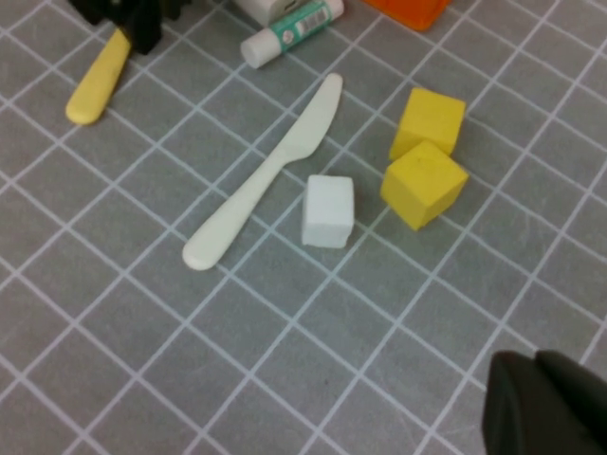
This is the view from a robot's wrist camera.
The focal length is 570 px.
Of the two, the spot at pixel (588,358) and the spot at pixel (495,144), which one is farther back? Answer in a sentence.
It's the spot at pixel (495,144).
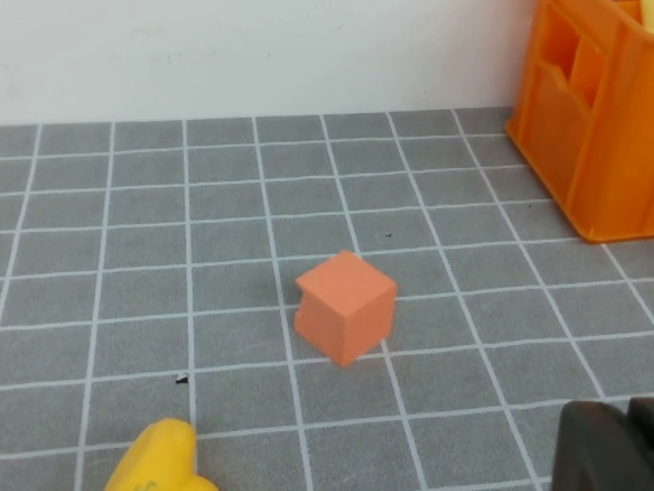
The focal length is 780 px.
Of the two, the spot at pixel (46,168) and the spot at pixel (487,327), which one is farther back? Answer in a sentence.
It's the spot at pixel (46,168).
